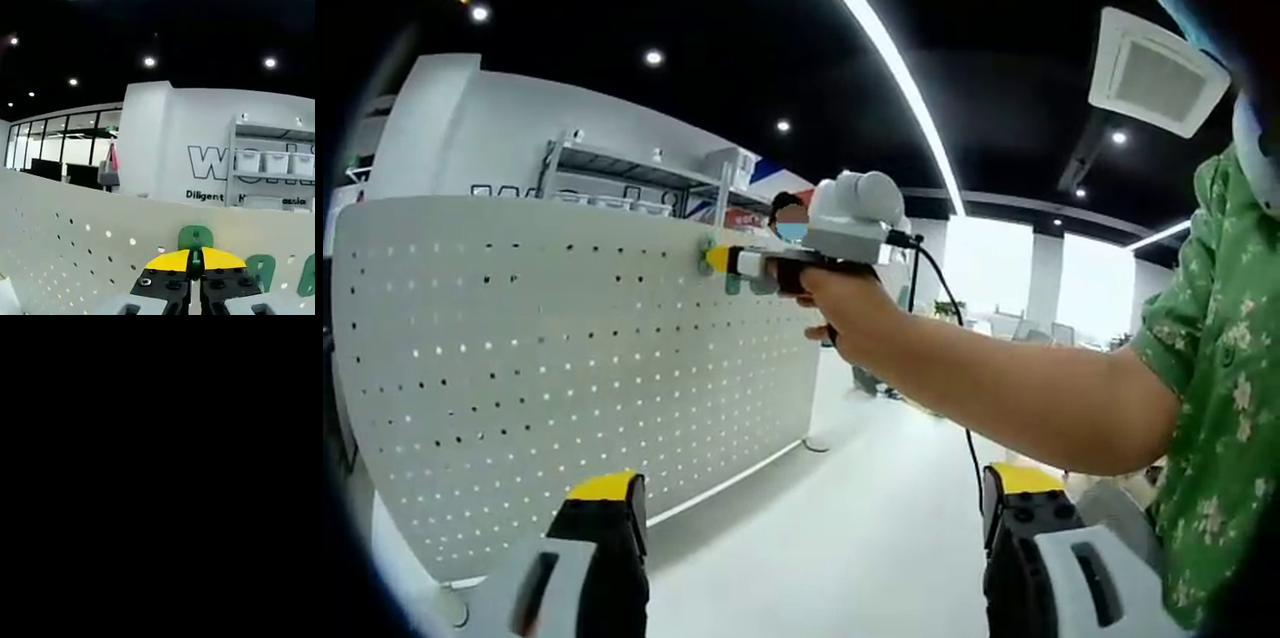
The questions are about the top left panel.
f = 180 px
Operator: Tell me the distance between the camera and the white perforated mounting plate at (63, 236). Use m.
Robot: 0.17
Operator: I want the one farther from the camera, the point at (125, 174) or the point at (211, 216).
Robot: point at (125, 174)
Operator: Not the pixel distance, the real one: how far is the white perforated mounting plate at (63, 236) from the point at (143, 150)? Use m.
Robot: 2.40
Operator: whats closer to the camera the point at (285, 222) or the point at (265, 186)
Robot: point at (285, 222)
Operator: How far back from the lens is the point at (143, 150)? Use m.
Robot: 2.56
Operator: Straight-line distance, the point at (265, 186) to the point at (140, 143)? Use m.
Robot: 1.83
